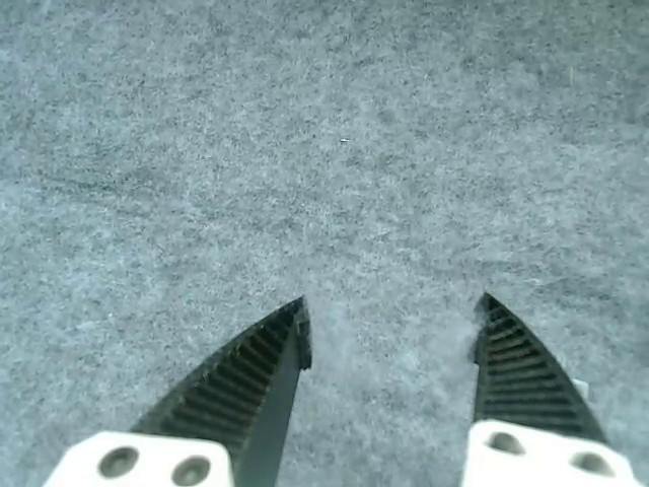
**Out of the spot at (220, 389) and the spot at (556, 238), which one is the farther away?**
Probably the spot at (556, 238).

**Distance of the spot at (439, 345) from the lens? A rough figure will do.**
Somewhere near 16 centimeters.

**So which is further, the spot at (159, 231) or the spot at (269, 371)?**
The spot at (159, 231), I'd say.

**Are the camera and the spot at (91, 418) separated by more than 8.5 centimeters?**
yes

